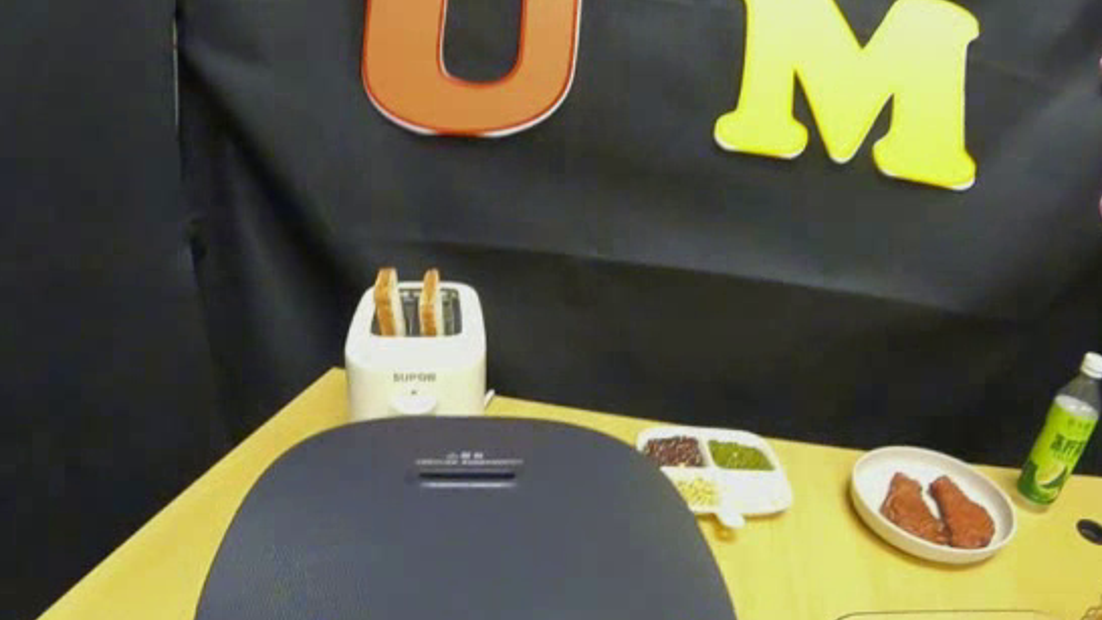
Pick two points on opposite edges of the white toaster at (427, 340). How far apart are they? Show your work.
True size ≈ 11.8 cm
Endpoints: (347, 345), (486, 338)
Size in the image = √((486 - 347)² + (345 - 338)²) = 139 px
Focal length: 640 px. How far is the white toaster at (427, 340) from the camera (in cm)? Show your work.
Depth = focal length · true size / size in the image = 640 · 11.8 / 139 = 54.3 cm
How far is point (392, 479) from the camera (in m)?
0.273
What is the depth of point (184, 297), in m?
0.812
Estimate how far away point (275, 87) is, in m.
0.729
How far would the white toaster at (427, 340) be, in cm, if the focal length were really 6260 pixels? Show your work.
Depth = focal length · true size / size in the image = 6260 · 11.8 / 139 = 531.4 cm
